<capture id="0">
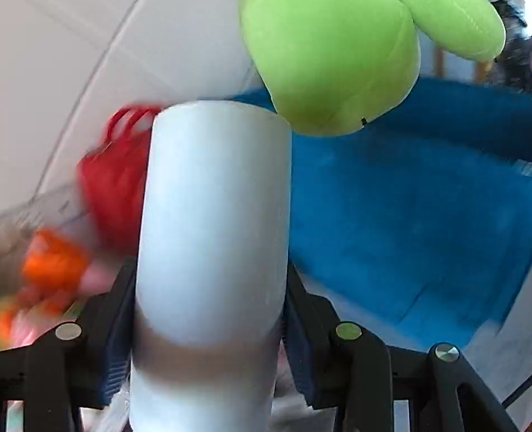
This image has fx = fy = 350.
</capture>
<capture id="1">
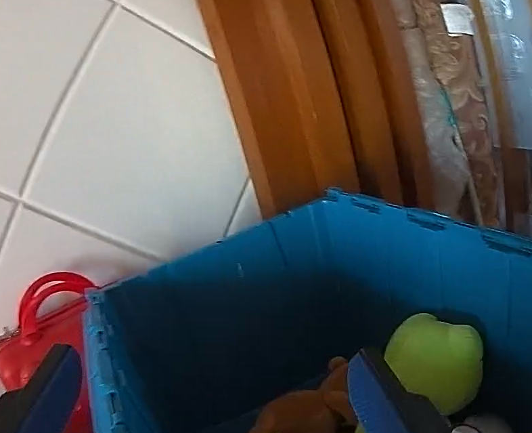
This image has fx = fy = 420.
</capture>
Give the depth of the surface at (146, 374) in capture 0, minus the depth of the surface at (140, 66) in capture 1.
-25 inches.

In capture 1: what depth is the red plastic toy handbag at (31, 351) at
21 inches.

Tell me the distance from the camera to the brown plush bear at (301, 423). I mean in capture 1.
18 inches.

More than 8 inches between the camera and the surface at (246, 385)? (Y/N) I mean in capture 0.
N.

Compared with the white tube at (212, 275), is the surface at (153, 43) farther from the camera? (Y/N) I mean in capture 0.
Y.

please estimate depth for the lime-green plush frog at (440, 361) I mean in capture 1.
15 inches.

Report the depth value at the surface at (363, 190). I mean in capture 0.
15 inches.

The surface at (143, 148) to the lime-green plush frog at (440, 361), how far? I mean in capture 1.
24 inches.

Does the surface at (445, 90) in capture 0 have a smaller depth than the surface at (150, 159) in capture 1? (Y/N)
Y.

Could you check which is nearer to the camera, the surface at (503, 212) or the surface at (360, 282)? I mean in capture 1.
The surface at (360, 282).

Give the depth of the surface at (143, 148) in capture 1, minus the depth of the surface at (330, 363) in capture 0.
26 inches.

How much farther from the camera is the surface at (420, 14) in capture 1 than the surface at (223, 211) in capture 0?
36 inches.

